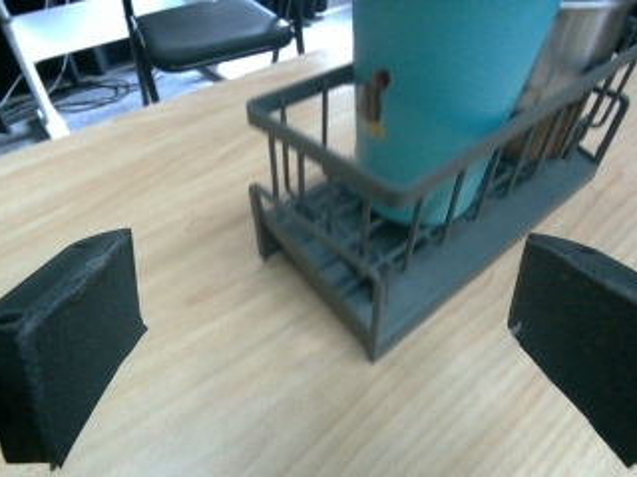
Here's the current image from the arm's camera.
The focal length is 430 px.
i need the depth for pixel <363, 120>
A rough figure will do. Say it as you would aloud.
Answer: nineteen centimetres
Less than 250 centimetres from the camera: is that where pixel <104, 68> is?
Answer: yes
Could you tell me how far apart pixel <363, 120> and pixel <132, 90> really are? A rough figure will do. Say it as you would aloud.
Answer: one hundred ninety-four centimetres
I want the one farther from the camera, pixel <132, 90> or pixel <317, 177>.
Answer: pixel <132, 90>
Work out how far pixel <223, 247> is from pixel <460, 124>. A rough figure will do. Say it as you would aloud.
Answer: sixteen centimetres
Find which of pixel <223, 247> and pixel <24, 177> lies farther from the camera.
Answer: pixel <24, 177>
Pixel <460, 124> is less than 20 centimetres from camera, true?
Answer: yes
